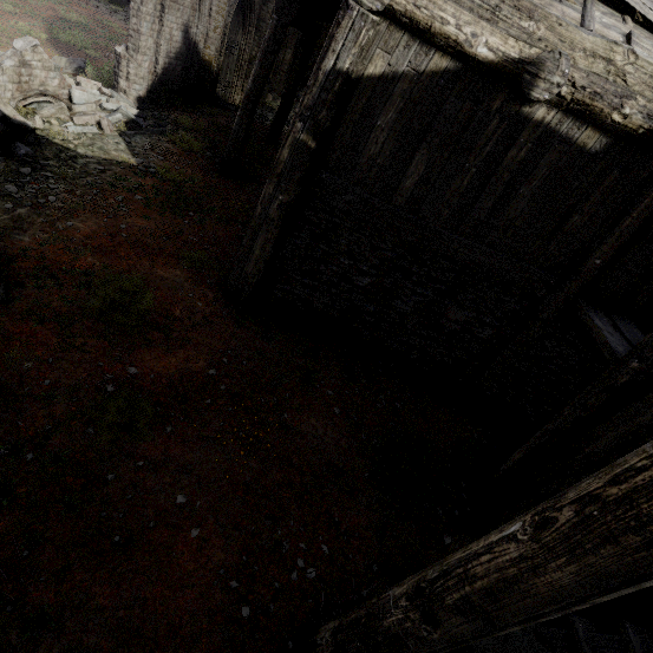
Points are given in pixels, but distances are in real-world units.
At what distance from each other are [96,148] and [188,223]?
3297mm

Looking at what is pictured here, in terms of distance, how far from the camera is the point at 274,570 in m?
4.00

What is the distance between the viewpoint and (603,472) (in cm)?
170

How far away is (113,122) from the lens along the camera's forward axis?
10167mm

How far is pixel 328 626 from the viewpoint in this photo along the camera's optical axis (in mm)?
3329

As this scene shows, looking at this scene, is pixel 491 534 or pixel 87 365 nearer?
pixel 491 534

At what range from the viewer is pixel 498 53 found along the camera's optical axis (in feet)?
16.5

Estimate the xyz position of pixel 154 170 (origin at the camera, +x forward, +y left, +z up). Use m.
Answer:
(9.26, 4.30, 3.85)

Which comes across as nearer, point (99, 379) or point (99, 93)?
point (99, 379)

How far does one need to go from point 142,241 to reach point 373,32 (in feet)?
17.2

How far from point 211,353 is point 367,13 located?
512 cm

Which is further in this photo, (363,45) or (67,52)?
(67,52)

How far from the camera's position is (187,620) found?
346cm

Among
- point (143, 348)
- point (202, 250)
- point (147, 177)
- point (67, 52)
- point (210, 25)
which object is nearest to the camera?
point (143, 348)

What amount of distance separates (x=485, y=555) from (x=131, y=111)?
13326mm

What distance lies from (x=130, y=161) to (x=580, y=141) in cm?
926

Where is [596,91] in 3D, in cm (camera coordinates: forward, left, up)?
(511, -351, 306)

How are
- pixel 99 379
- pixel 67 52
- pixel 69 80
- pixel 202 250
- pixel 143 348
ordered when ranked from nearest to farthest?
pixel 99 379
pixel 143 348
pixel 202 250
pixel 69 80
pixel 67 52

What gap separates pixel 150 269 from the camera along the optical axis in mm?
6805

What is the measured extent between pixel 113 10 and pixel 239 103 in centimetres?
1378

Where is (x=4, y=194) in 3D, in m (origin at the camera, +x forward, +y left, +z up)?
(6.70, 5.89, 2.40)

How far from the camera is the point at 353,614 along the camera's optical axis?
3028 millimetres

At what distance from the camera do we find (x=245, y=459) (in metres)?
4.85
